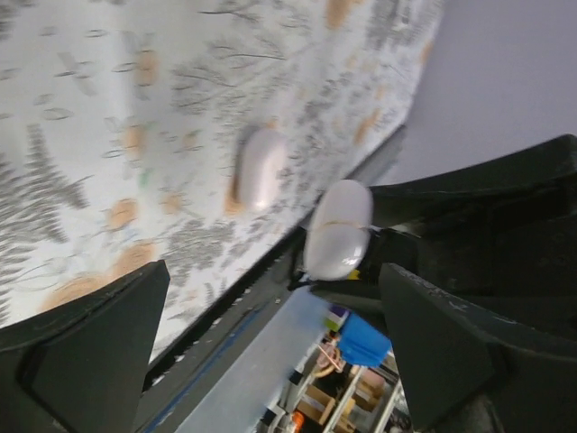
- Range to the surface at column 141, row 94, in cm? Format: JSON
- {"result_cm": 18.3}
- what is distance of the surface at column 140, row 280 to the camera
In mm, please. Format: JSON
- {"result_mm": 119}
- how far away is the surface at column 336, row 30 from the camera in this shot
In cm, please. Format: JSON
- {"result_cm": 32.6}
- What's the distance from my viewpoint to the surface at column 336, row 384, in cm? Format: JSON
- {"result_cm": 403.6}
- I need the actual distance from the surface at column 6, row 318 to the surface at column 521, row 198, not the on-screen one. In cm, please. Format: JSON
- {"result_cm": 24.6}
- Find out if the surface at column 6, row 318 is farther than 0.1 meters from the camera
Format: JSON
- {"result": true}
